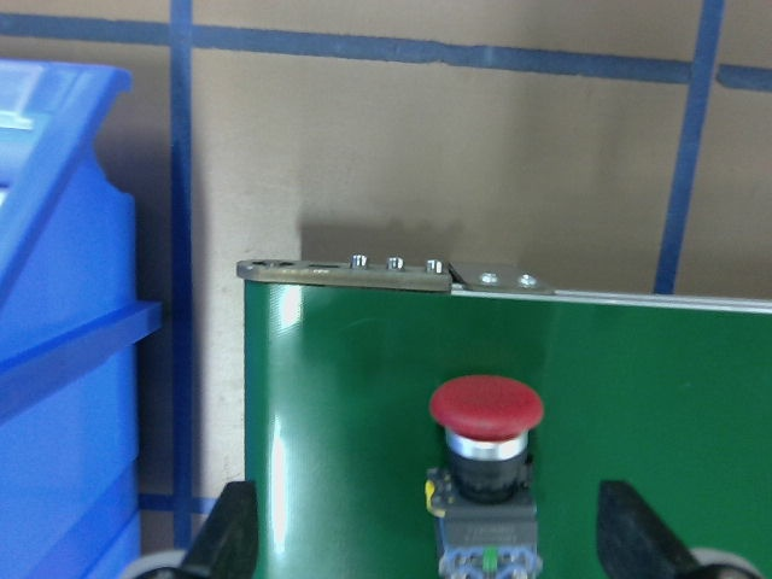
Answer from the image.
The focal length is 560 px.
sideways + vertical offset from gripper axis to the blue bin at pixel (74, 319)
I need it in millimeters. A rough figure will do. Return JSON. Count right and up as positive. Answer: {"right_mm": -135, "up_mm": 40}
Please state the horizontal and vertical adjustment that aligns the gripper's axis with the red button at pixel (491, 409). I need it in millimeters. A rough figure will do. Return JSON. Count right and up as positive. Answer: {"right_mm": 26, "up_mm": 8}
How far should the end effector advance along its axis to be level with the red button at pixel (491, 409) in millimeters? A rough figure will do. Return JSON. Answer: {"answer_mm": 51}
